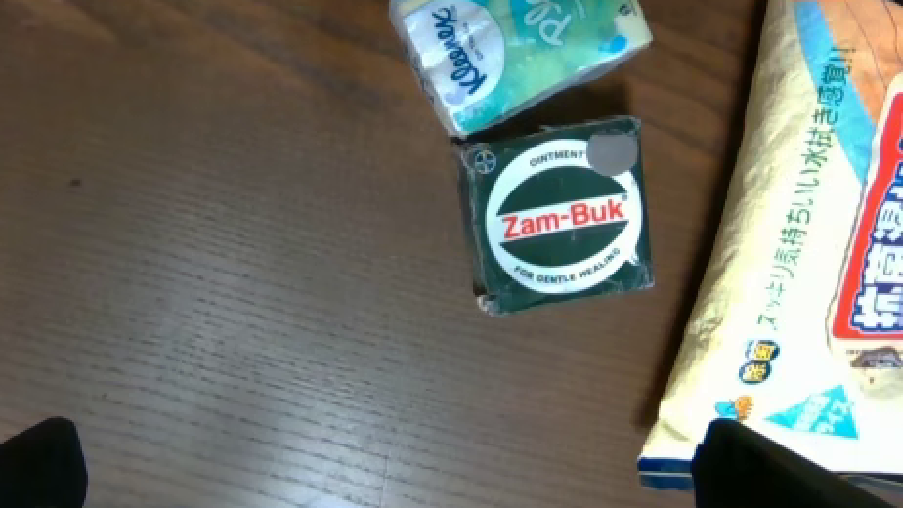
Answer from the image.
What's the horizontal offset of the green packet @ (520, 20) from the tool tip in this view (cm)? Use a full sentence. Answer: The lateral shift required before the jaws line up with the green packet @ (520, 20) is 4.4 cm right.
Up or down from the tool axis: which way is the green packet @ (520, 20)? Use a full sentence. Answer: For pointing at the green packet @ (520, 20), the required vertical shift in gripper coordinates is up.
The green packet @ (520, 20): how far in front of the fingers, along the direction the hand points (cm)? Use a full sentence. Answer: Projected onto the approach axis, the distance from the fingertips to the green packet @ (520, 20) comes to 14.2 cm.
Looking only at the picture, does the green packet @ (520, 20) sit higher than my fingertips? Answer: Yes.
